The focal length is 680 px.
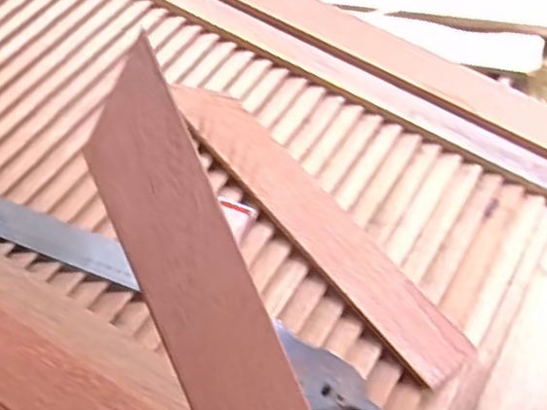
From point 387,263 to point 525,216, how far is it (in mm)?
173

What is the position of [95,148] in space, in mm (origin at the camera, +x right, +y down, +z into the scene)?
(-109, -35, 416)

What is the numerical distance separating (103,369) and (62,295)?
0.298ft

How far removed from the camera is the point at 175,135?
42.0cm

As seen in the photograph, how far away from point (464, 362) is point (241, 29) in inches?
18.94

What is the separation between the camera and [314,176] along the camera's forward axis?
2.435 ft

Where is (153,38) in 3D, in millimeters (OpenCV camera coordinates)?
(-148, -206, 842)

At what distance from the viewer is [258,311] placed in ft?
1.362

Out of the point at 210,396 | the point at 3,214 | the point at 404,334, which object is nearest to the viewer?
the point at 210,396

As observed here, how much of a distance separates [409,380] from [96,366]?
0.285 metres

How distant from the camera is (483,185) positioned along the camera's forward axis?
75.4 cm

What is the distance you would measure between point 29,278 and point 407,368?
36.9 cm

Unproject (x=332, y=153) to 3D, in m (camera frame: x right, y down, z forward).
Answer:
(0.067, -0.058, 0.763)

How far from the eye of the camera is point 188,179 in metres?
0.420

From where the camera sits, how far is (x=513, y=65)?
2.629m

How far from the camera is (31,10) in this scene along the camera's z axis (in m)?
0.858

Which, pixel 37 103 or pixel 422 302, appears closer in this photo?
pixel 422 302

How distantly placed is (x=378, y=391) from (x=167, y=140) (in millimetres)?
336

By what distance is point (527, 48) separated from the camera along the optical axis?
270.1cm

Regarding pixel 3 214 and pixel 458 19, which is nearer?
pixel 3 214

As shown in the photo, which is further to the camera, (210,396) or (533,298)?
(533,298)

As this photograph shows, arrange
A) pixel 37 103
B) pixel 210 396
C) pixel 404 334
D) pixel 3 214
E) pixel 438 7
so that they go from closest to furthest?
pixel 210 396, pixel 404 334, pixel 3 214, pixel 37 103, pixel 438 7

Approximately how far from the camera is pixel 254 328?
41.3 centimetres
